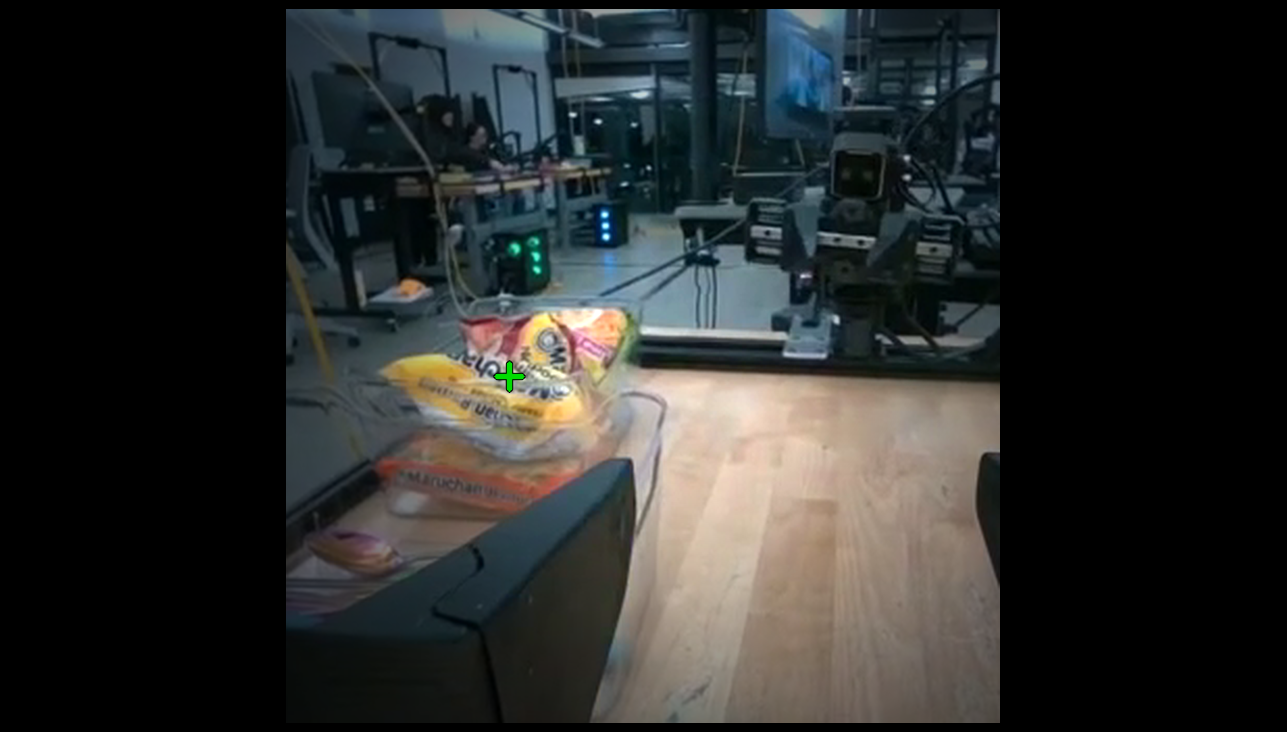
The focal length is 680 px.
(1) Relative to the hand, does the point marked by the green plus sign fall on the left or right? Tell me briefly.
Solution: My answer: left.
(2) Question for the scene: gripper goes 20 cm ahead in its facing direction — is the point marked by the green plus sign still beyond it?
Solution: yep
